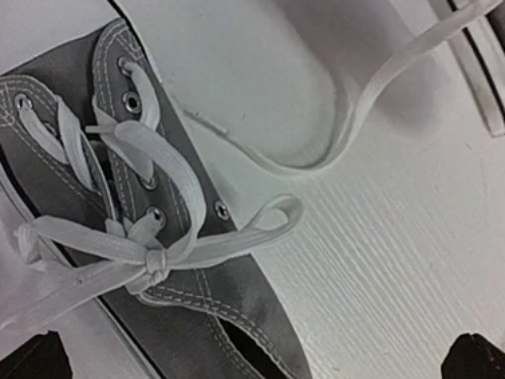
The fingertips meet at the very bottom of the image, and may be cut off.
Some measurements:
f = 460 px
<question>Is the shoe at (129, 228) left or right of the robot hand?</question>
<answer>left</answer>
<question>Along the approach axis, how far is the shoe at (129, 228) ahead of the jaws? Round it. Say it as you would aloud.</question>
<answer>three inches</answer>
